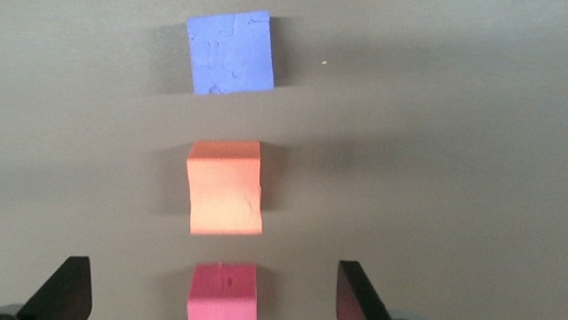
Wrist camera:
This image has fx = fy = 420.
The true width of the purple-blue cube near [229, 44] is 6.0 centimeters.
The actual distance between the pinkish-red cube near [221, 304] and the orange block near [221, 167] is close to 12.2 centimeters.
